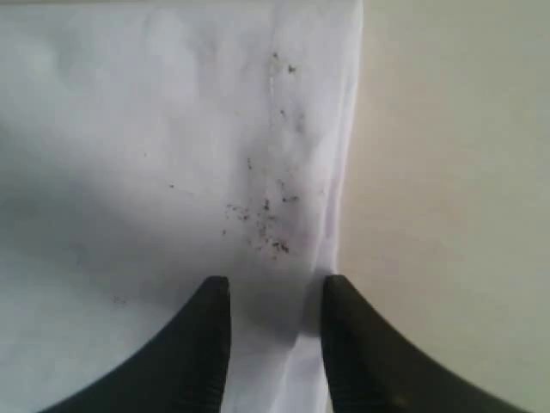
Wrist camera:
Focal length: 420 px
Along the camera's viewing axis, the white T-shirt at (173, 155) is 14 cm out.
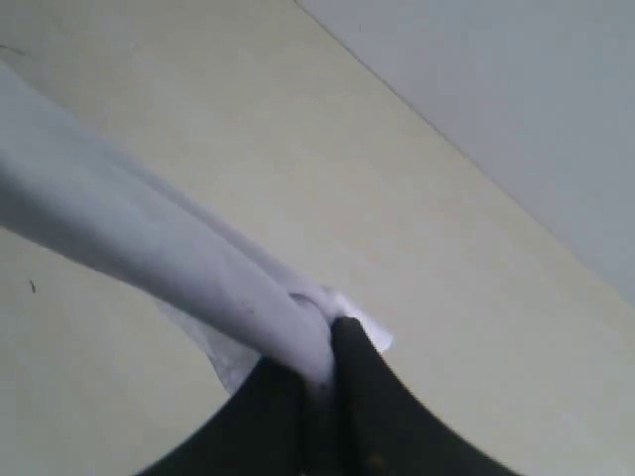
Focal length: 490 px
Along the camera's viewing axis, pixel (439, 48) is 57 cm out.
